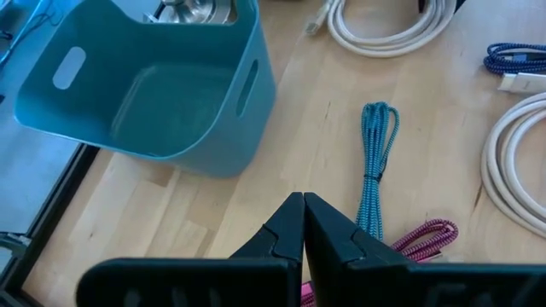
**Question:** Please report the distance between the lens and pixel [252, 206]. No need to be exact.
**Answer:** It's roughly 32 centimetres from the lens.

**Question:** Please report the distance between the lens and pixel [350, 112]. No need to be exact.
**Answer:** It's roughly 33 centimetres from the lens.

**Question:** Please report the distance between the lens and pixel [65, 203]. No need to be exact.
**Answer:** It's roughly 39 centimetres from the lens.

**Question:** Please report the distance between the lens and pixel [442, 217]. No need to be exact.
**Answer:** It's roughly 26 centimetres from the lens.

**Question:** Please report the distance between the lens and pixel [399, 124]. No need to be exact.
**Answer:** It's roughly 31 centimetres from the lens.

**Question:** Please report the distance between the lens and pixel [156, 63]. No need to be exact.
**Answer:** It's roughly 44 centimetres from the lens.

